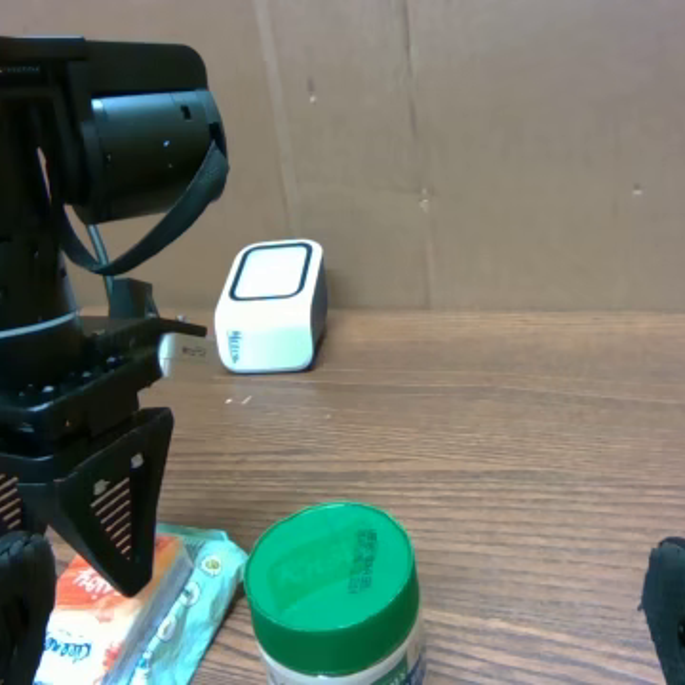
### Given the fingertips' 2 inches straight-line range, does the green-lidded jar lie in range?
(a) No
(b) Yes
a

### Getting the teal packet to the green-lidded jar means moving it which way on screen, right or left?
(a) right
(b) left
a

